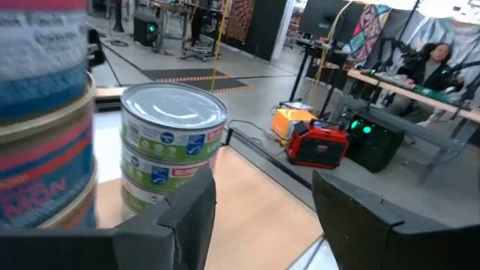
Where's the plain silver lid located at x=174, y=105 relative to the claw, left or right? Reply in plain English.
For alignment with the plain silver lid located at x=174, y=105, the direction of travel is left.

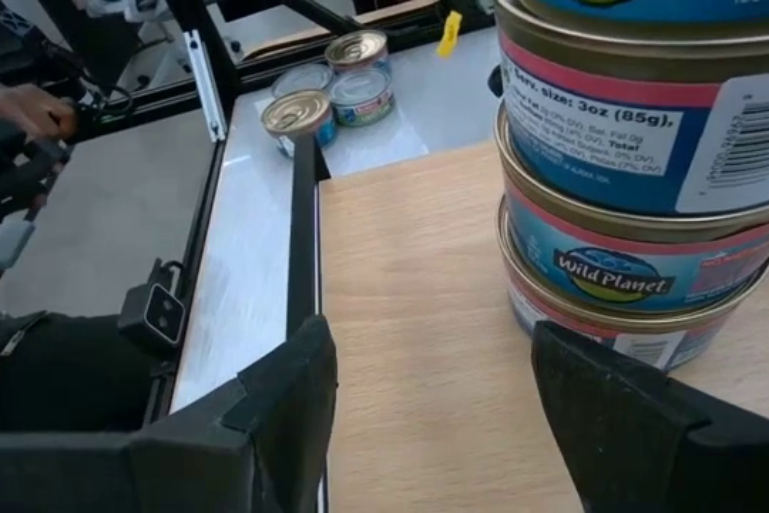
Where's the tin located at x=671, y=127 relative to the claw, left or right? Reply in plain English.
For alignment with the tin located at x=671, y=127, the direction of travel is right.

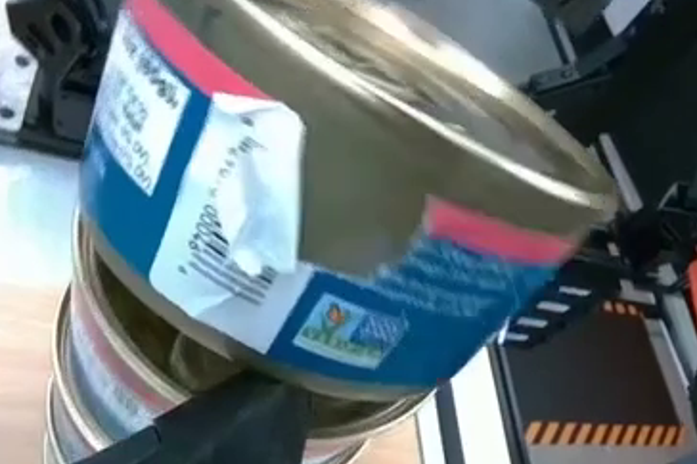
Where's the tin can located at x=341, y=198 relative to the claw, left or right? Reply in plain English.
For alignment with the tin can located at x=341, y=198, the direction of travel is left.

